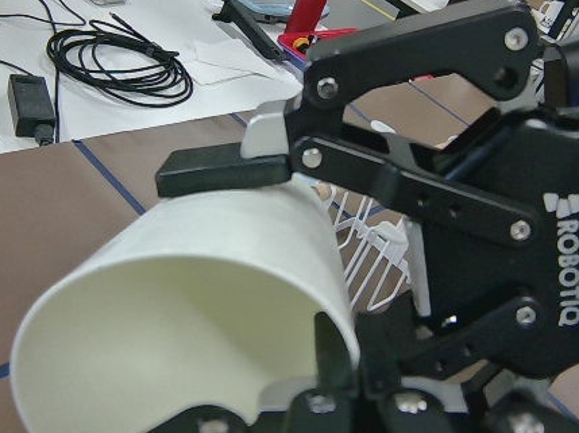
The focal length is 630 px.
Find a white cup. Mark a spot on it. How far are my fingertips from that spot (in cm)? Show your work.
Where the fingertips would meet: pixel (359, 351), depth: about 16.0 cm
White cup: pixel (192, 312), depth: about 19.9 cm
Ahead = object depth - fingertip depth = 19.9 - 16.0 = 3.9 cm
Right of the fingertips: about -5.0 cm
Down from the fingertips: about 0.2 cm
Straight-line distance = sqrt(ahead^2 + right^2 + down^2) = sqrt(3.9^2 + (-5.0)^2 + 0.2^2) = 6.3 cm
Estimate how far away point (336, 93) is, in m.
0.158
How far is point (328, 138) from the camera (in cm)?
16.2
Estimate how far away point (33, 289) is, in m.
0.518
